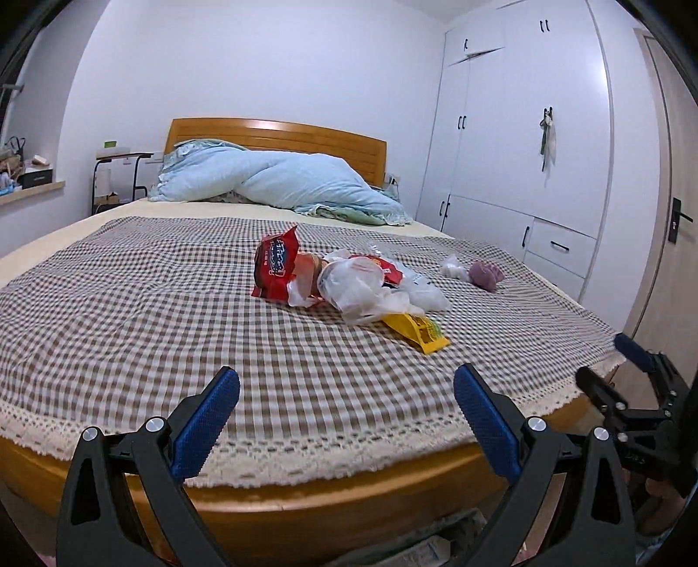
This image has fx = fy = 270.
How far off is pixel (379, 184) from whoever took this picture?
a: 1.013 metres b: 4.237 metres c: 2.072 metres d: 8.665 metres
Answer: c
What's the straight distance from pixel (417, 211) over to pixel (134, 350)?
a: 1.358 metres b: 0.409 metres c: 2.476 metres d: 0.745 metres
Answer: c
distance camera pixel (320, 172)
a: 1.204 metres b: 0.674 metres
Answer: a
From the camera, how far is pixel (417, 211)?
a: 1.358 metres b: 2.356 metres c: 4.085 metres
Answer: b
dist pixel (320, 172) to pixel (169, 298)?
a: 1.110 metres b: 3.923 metres c: 2.575 metres d: 1.691 metres
Answer: a
Pixel (316, 196) and pixel (379, 184): distance?
a: 0.310 metres b: 1.098 metres c: 0.583 metres
Answer: b
